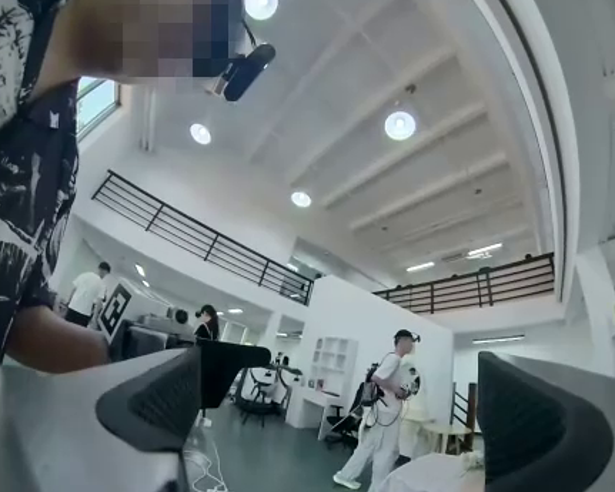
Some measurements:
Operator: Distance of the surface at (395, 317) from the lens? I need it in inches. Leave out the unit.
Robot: 140.5
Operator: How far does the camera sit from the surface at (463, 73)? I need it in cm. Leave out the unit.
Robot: 294.9
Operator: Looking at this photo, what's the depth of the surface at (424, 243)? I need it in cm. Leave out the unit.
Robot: 711.9
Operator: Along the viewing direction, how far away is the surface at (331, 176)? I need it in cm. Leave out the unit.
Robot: 622.2
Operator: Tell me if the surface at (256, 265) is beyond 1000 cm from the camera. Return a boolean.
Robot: False
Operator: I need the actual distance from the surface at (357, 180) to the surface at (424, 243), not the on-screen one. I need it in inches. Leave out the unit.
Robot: 138.6
